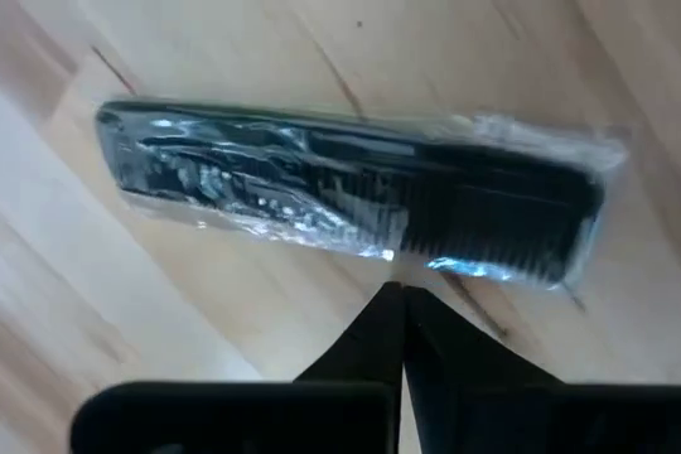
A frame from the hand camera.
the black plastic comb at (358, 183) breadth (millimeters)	30
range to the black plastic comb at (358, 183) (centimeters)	9.6
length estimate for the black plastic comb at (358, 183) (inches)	5.0
